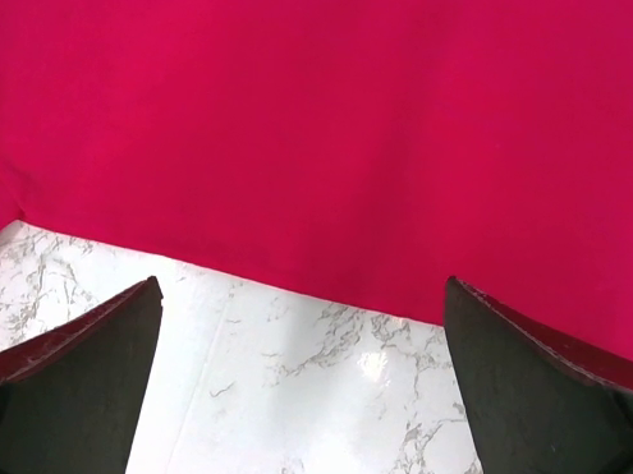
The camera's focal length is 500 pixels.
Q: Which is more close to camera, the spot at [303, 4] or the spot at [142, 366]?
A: spot at [142, 366]
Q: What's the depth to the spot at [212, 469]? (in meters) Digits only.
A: 0.257
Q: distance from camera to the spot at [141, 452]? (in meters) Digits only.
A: 0.257
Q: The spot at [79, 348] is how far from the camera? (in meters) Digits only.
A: 0.097
